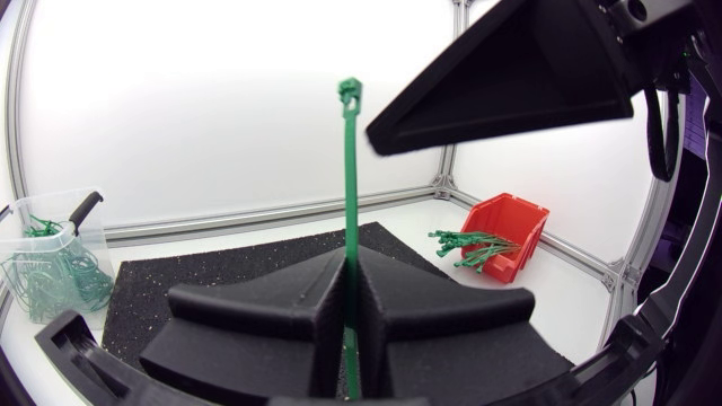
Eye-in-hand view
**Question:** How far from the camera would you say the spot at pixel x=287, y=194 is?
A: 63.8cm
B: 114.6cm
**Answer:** A

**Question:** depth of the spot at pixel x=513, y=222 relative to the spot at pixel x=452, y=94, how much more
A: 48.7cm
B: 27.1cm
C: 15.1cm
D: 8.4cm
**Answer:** A

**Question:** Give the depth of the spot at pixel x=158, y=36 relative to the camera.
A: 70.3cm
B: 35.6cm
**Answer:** B

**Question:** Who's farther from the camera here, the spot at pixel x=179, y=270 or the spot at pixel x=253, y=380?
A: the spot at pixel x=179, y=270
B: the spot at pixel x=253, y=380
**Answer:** A

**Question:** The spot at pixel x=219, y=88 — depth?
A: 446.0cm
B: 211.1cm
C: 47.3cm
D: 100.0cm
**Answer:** C

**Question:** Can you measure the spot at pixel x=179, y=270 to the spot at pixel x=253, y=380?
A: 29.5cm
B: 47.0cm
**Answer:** B

